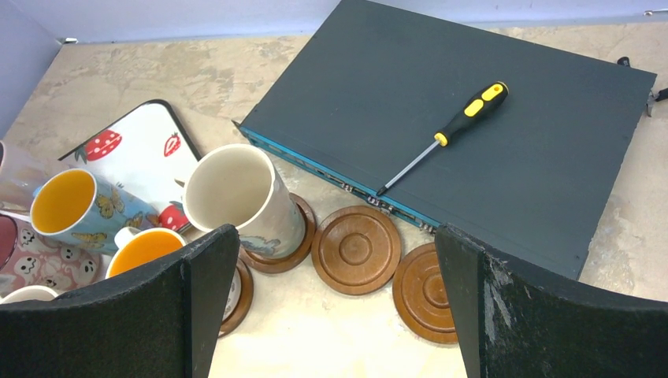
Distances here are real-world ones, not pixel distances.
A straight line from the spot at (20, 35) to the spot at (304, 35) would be 60.5 centimetres long.
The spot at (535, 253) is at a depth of 34.3 centimetres.
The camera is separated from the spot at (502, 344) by 9.0 centimetres.
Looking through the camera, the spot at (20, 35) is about 69.7 centimetres away.
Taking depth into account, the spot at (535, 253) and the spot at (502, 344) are 29.7 centimetres apart.
